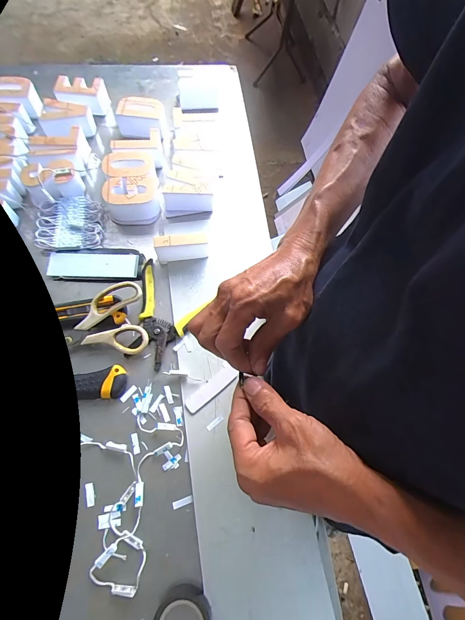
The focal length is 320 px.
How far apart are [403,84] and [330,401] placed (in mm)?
316

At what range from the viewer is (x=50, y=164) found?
529mm

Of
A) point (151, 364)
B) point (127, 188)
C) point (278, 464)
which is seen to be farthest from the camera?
point (127, 188)

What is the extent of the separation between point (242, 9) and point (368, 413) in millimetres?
2753

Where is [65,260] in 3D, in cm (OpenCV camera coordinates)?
(-26.2, -7.7, 50.1)

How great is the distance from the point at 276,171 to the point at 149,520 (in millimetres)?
1601

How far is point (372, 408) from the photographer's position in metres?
0.232

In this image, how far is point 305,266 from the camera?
11.26 inches

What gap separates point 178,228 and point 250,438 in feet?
1.293

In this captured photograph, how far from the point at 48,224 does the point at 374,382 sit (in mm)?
527

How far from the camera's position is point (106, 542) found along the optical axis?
365mm

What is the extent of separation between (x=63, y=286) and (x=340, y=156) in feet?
1.389

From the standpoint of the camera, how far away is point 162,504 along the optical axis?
1.263ft

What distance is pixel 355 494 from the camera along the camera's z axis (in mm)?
209

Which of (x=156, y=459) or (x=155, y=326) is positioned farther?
(x=155, y=326)

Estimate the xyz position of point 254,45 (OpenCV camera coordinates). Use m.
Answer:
(0.137, -1.674, 2.016)

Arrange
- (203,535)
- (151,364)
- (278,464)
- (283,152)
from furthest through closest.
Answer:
(283,152) > (151,364) > (203,535) > (278,464)

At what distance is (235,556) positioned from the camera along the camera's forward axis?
374 millimetres

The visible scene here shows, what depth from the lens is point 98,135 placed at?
623 mm

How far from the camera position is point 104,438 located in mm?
411

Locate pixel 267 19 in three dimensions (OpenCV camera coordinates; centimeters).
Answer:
(23.0, -190.1, 208.5)

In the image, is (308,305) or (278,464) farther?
(308,305)

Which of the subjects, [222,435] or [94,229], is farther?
[94,229]
